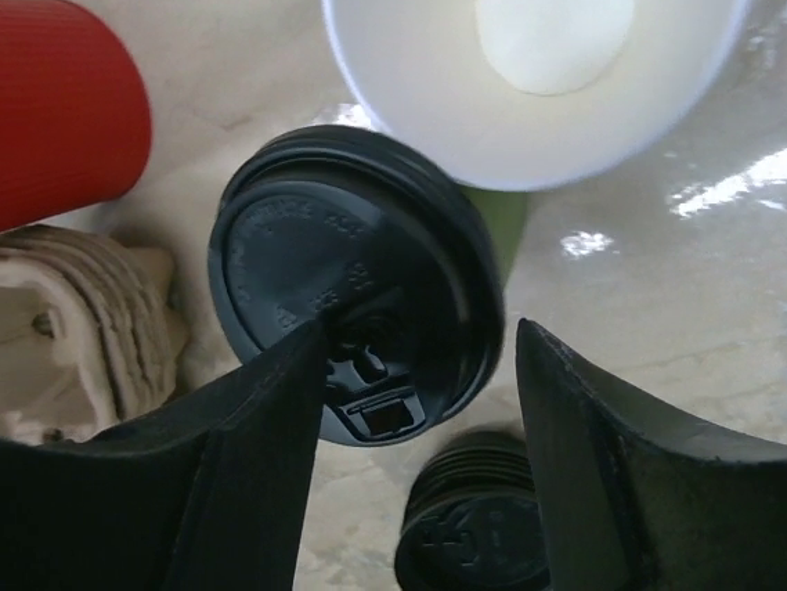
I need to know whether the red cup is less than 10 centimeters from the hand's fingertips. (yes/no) No.
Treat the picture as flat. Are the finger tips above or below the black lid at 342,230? Below.
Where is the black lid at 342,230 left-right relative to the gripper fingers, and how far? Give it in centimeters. Left 1.9 centimeters.
